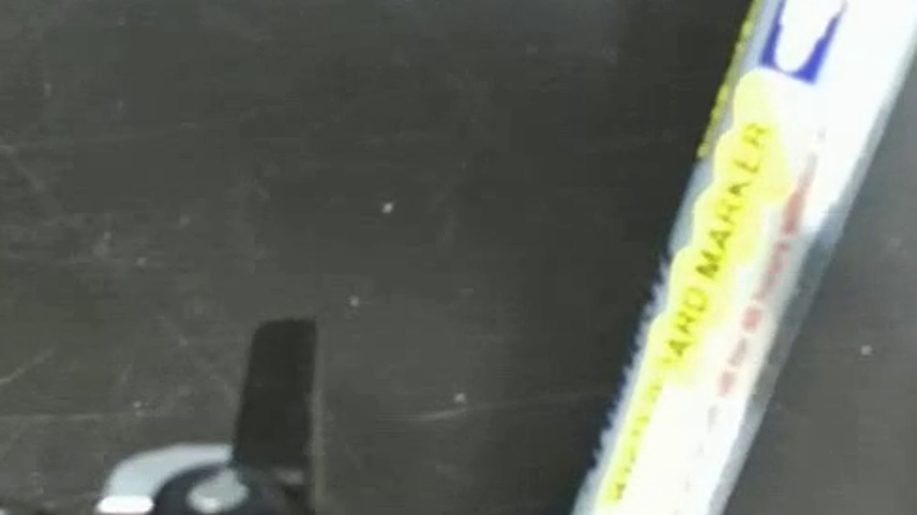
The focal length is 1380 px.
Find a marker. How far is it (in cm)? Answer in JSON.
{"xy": [751, 248], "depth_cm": 16.1}
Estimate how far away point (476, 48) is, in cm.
17.2
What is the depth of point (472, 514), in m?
0.197
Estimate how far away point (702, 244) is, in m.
0.163
